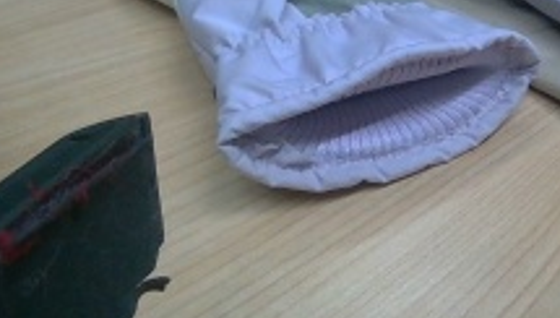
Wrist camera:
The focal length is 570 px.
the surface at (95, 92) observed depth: 9.8 in.
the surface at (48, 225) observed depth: 2.7 in.
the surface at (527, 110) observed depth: 8.4 in.
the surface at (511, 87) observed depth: 7.9 in.
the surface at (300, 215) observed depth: 7.2 in.
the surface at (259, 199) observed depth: 7.5 in.
